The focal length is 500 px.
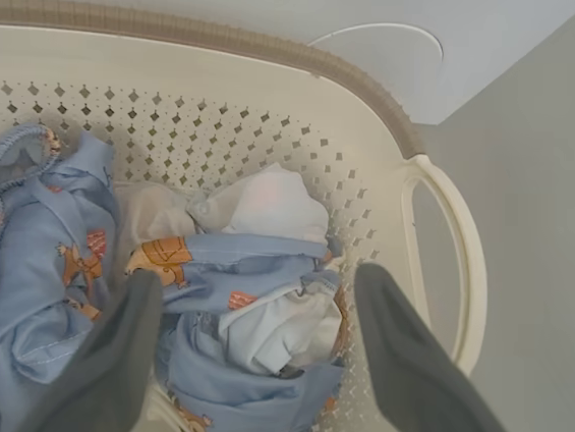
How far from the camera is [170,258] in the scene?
0.275m

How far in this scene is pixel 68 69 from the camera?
0.792ft

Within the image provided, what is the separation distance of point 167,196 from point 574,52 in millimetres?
503

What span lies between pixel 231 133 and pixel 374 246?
10.6 centimetres

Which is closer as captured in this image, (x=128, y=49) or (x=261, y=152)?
(x=128, y=49)

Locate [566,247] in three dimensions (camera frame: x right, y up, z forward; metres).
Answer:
(0.259, -0.030, 0.467)

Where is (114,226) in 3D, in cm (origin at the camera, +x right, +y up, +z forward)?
(-9.9, -0.7, 28.2)

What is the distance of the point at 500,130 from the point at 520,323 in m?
0.185

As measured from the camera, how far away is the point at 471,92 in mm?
387

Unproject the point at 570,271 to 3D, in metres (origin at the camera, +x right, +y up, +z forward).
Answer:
(0.259, -0.051, 0.459)

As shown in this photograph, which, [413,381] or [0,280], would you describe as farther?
[0,280]

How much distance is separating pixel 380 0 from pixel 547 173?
306mm

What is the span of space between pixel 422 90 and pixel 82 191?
0.249 meters

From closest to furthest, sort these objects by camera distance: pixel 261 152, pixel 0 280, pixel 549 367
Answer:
1. pixel 0 280
2. pixel 261 152
3. pixel 549 367

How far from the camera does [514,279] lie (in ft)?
1.430

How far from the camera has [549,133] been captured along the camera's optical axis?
1.675ft

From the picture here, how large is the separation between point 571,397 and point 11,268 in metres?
0.430

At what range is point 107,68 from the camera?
0.246 metres

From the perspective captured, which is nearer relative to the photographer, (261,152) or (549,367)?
(261,152)

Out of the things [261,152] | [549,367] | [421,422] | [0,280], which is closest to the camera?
[421,422]

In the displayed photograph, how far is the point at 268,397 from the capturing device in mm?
251

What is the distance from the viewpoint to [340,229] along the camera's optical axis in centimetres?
31.2

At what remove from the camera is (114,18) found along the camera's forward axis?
0.228 meters
